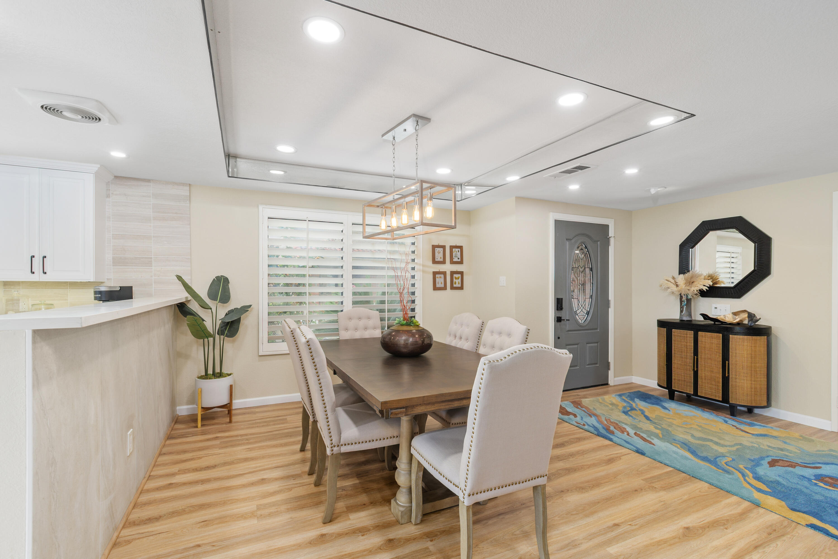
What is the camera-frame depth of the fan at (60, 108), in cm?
212.3
